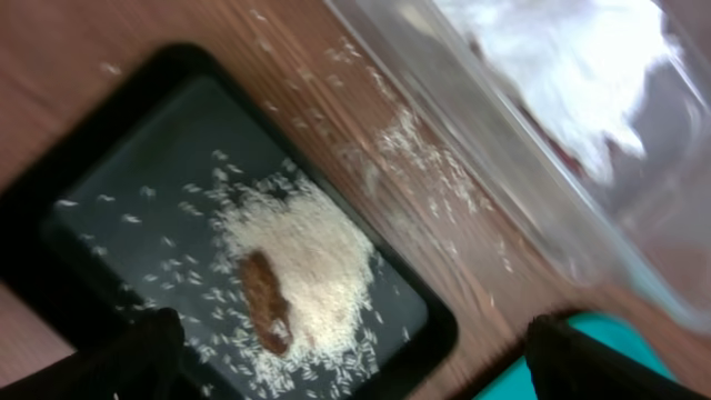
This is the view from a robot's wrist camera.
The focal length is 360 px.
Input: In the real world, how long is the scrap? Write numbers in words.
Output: eight centimetres
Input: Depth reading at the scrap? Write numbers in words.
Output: twenty-six centimetres
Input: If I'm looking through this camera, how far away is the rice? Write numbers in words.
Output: twenty-six centimetres
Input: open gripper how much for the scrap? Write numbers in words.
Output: three centimetres
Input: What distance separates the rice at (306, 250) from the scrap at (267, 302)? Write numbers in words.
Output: five centimetres
